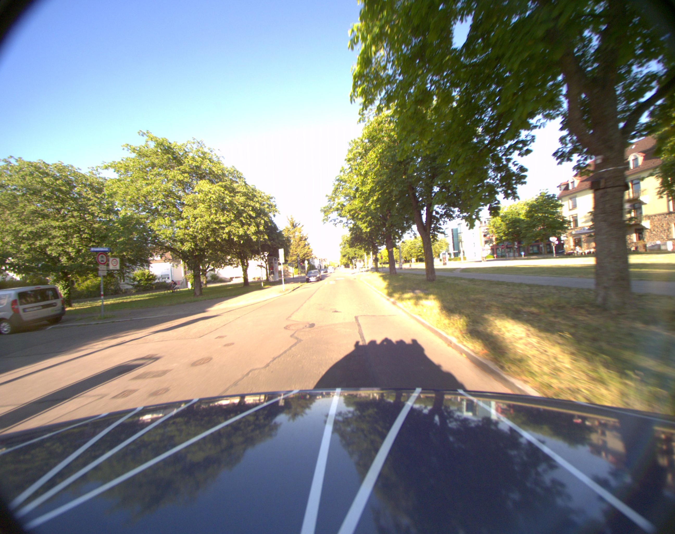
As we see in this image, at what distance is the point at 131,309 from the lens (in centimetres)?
1400

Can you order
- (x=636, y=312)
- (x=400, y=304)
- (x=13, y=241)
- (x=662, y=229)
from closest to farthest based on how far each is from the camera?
(x=636, y=312), (x=400, y=304), (x=13, y=241), (x=662, y=229)

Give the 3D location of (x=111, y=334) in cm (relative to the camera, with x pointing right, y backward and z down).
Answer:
(-773, -804, 220)

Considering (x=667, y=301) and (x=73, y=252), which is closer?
(x=667, y=301)

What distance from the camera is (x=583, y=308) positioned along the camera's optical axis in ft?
18.0

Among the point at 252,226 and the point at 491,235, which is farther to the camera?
the point at 491,235

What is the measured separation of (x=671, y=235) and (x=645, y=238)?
2.61 m

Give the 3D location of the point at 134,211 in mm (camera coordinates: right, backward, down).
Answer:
(-12882, -14938, -3628)

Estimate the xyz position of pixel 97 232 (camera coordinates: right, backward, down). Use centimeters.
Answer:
(-1724, -1694, -266)

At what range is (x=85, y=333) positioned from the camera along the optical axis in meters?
8.80

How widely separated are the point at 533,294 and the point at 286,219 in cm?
6404

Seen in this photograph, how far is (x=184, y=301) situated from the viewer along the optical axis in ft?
55.4

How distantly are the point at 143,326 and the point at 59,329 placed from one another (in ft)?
14.9

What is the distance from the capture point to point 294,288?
20.7 metres

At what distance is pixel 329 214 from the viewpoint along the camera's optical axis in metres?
25.0

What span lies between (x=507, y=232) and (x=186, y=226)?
4711cm

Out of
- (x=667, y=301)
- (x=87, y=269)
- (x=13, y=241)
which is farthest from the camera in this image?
(x=87, y=269)

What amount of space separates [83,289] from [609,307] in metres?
45.2

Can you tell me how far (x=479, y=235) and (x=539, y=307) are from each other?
8278 centimetres

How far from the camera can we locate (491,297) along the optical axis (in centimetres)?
819

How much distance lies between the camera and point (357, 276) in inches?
1239

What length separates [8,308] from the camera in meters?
9.53

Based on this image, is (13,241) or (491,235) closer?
(13,241)
